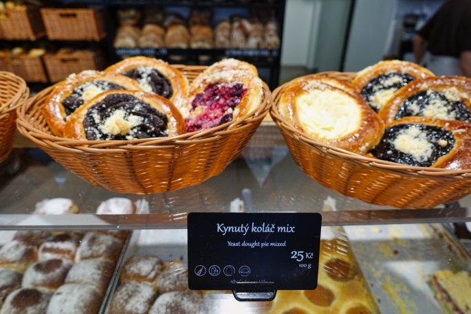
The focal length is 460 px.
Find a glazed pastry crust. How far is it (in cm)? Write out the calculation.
Position in the image: (145, 97)
Endpoints: (68, 119), (178, 111)
Apparent span = √((178 − 68)² + (119 − 111)²) = 110 px
Physical span ≈ 9.2 cm
Distance = focal length × physical span / apparent span = 460 × 9.2 / 110 = 38.5 cm
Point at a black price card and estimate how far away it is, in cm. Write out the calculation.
Position in the image: (254, 251)
Endpoints: (188, 252), (318, 249)
Apparent span = √((318 − 188)² + (252 − 249)²) = 130 px
Physical span ≈ 9.3 cm
Distance = focal length × physical span / apparent span = 460 × 9.3 / 130 = 32.9 cm
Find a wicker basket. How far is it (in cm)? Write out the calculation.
Position in the image: (144, 152)
Endpoints: (20, 130), (238, 150)
Apparent span = √((238 − 20)² + (150 − 130)²) = 219 px
Physical span ≈ 16.7 cm
Distance = focal length × physical span / apparent span = 460 × 16.7 / 219 = 35.1 cm
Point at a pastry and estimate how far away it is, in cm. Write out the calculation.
Position in the image: (124, 117)
Endpoints: (67, 122), (181, 115)
Apparent span = √((181 − 67)² + (122 − 115)²) = 114 px
Physical span ≈ 9.3 cm
Distance = focal length × physical span / apparent span = 460 × 9.3 / 114 = 37.5 cm
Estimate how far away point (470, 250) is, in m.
0.430
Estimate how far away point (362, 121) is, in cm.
38.6
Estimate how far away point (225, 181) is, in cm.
42.5
